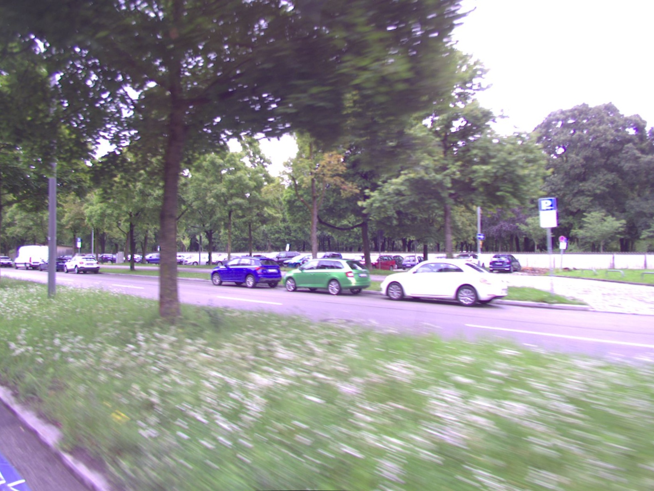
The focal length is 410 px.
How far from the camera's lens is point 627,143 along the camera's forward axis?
49.3 m

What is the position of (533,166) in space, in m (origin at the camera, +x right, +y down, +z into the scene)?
(7.88, -2.93, 16.01)

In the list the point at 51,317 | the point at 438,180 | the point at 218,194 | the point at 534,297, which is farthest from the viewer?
the point at 218,194

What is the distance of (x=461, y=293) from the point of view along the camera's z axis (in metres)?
13.0

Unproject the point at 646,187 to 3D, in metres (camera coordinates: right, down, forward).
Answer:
(39.99, -7.13, 53.34)

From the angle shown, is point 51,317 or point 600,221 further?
point 600,221

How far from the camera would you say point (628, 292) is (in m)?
17.5

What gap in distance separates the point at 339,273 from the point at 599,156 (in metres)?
46.9

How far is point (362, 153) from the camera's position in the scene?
4918 mm

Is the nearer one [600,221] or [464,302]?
[464,302]

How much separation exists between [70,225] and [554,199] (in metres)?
44.9

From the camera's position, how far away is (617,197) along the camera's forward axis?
54.2 metres

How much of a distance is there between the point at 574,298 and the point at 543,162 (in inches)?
198

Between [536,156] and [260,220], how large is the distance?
79.9ft

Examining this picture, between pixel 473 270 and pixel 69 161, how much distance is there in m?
11.3

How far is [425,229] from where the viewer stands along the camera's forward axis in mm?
29677

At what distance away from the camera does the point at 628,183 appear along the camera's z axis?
168 feet

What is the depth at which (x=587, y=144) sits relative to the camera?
49199 mm

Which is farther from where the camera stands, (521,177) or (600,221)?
(600,221)

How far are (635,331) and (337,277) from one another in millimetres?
9569

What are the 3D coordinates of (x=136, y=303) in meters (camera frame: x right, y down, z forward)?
(-5.07, 1.50, 10.58)

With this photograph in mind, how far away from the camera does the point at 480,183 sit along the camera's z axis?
51.7 feet

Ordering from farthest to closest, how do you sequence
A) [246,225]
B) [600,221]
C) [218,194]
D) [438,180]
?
[600,221] > [246,225] > [218,194] > [438,180]
